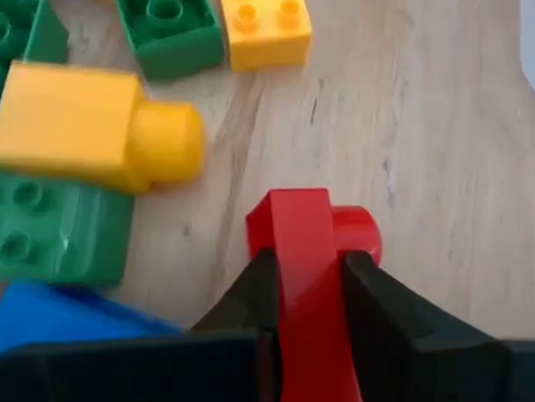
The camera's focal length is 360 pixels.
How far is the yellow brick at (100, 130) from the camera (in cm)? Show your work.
Actual span ≈ 3.5 cm
Opposite edges: (90, 182), (112, 70)
Apparent span = √((112 − 90)² + (182 − 70)²) = 114 px
Distance from the camera = focal length × actual span / apparent span = 360 × 3.5 / 114 = 11.1 cm
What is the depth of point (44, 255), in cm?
10.0
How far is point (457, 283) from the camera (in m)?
0.131
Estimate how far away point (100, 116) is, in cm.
10.3
